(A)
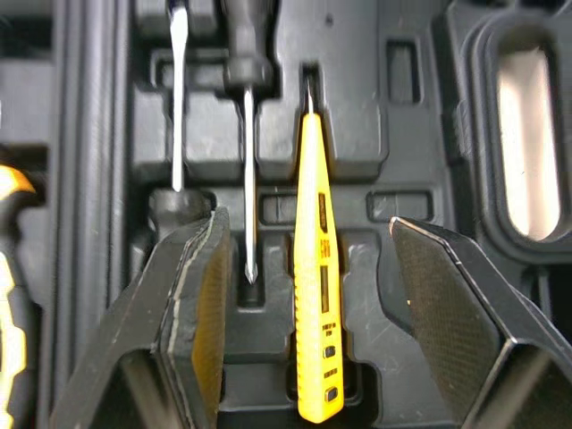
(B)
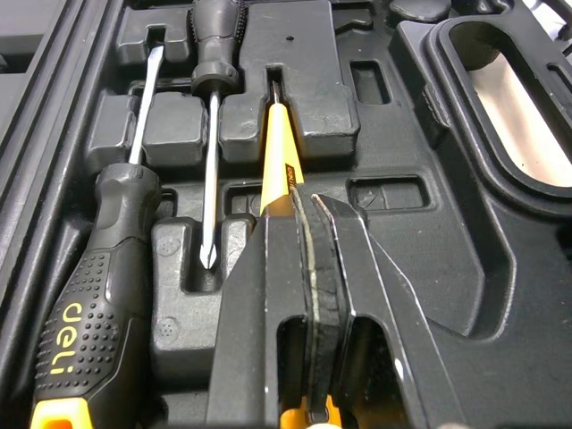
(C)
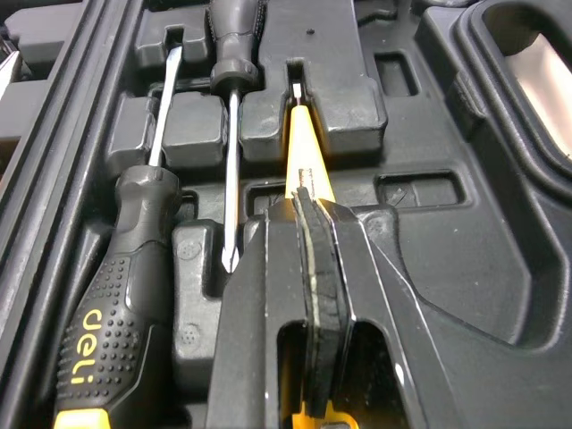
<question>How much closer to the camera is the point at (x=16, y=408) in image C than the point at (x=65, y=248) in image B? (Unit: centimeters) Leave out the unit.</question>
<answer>2.4</answer>
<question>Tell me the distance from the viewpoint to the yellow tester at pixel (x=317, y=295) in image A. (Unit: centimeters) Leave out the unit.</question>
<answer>12.7</answer>
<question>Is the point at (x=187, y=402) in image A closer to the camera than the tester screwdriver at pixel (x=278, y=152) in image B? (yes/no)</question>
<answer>yes</answer>
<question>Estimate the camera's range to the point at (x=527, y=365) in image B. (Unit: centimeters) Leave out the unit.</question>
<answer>9.0</answer>
